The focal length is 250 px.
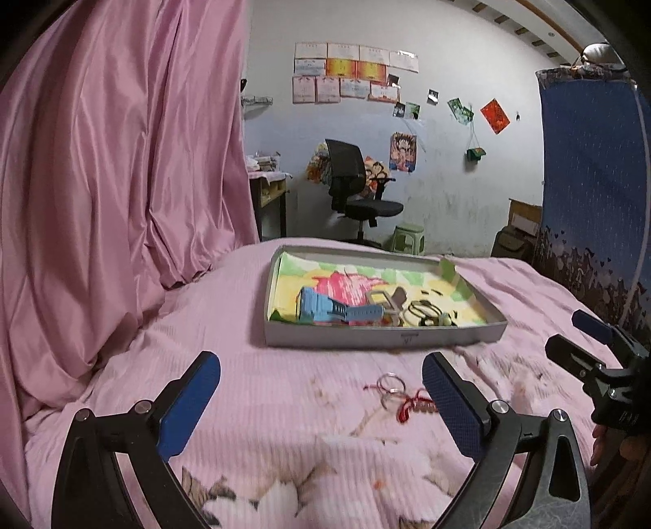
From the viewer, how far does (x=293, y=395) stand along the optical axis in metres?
0.20

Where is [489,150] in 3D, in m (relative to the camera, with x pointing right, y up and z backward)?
(1.725, 1.369, -1.870)

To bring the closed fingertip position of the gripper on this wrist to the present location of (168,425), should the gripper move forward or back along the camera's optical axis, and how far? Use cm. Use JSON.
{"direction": "back", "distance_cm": 7.4}

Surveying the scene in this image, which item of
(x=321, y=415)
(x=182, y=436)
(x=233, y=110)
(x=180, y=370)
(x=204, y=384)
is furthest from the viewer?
(x=233, y=110)

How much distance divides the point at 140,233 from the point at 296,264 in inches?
14.15

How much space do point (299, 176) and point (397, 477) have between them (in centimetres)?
219.6

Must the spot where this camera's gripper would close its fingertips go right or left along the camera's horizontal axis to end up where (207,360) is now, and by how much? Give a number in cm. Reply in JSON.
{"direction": "left", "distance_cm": 4.7}

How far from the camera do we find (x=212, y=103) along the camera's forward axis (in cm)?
84.0

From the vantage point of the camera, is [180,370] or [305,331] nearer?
[180,370]

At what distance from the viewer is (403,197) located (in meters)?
2.12

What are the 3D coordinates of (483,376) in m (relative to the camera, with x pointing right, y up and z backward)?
(0.186, -0.106, -0.229)

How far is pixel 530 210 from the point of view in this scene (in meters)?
1.20

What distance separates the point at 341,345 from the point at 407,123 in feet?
7.53

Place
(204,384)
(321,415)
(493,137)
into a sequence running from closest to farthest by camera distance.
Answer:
(204,384) < (321,415) < (493,137)

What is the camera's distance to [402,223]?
216.2cm

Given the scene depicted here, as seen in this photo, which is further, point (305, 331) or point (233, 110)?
point (233, 110)

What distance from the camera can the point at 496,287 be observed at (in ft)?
1.58

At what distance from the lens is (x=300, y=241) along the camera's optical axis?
646 millimetres

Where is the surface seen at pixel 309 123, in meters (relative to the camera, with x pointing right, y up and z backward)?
(-0.103, 1.382, -1.838)

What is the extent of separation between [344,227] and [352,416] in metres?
2.15

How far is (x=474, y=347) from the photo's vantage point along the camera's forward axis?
0.28 meters

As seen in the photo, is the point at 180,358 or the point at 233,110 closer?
the point at 180,358

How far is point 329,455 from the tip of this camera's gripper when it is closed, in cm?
7.4

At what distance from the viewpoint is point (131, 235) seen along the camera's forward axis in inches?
16.74

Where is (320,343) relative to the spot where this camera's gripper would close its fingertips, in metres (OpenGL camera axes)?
(-0.002, -0.031, -0.137)

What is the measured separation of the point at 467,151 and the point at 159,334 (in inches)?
105.58

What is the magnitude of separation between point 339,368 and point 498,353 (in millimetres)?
220
